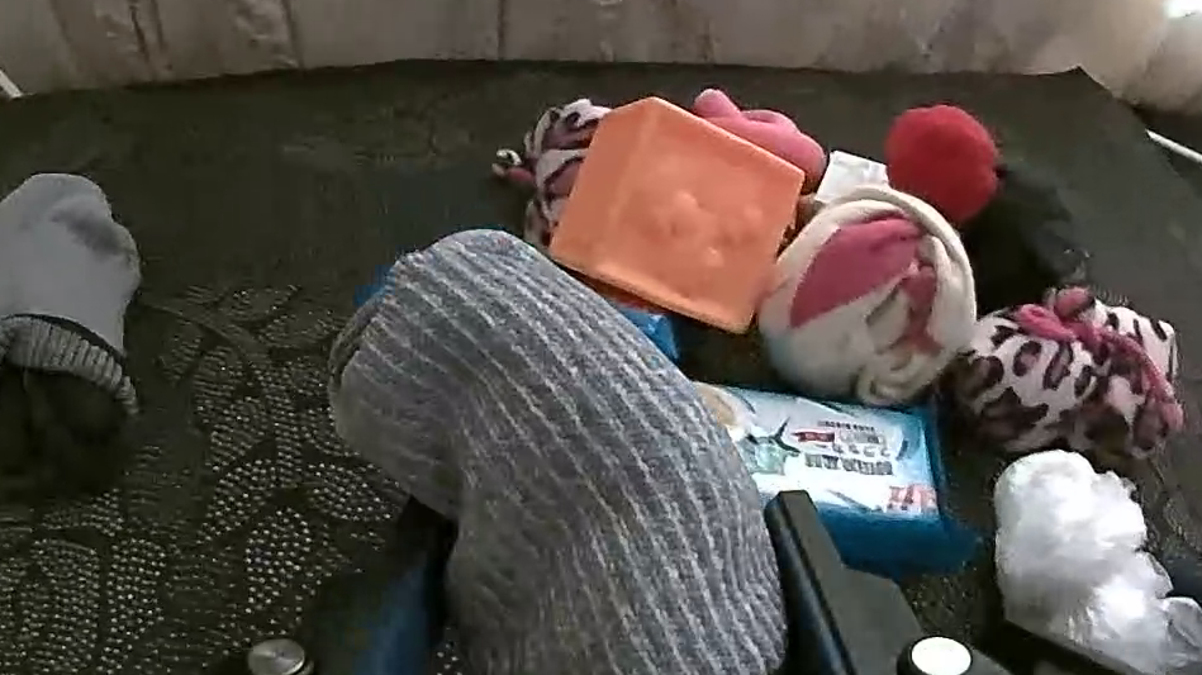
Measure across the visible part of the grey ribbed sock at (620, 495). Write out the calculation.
Physical size ~ 4.1 cm
Opposite edges: (446, 579), (732, 442)
Size in the image = sqrt((732 - 446)**2 + (579 - 442)**2) = 317 px
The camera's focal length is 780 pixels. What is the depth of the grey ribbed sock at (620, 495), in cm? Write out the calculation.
Distance = focal length * physical size / size in the image = 780 * 4.1 / 317 = 10.1 cm
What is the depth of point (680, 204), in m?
0.218
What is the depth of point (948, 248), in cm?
21.2
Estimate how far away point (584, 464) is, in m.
0.094
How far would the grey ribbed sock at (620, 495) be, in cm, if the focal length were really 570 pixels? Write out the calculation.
Distance = focal length * physical size / size in the image = 570 * 4.1 / 317 = 7.4 cm
